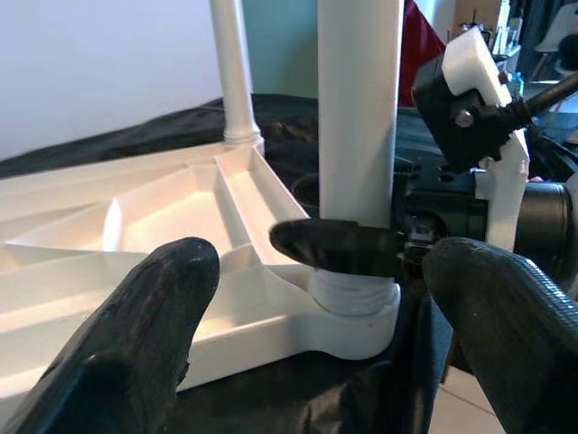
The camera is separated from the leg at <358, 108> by 16.2 centimeters.
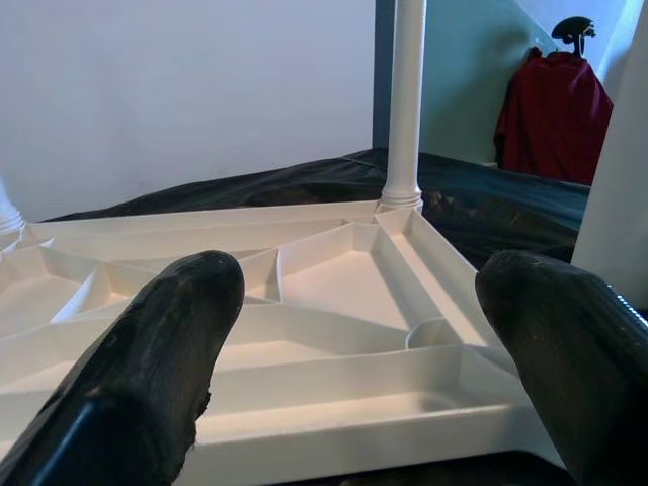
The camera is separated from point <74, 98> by 54.9 centimeters.
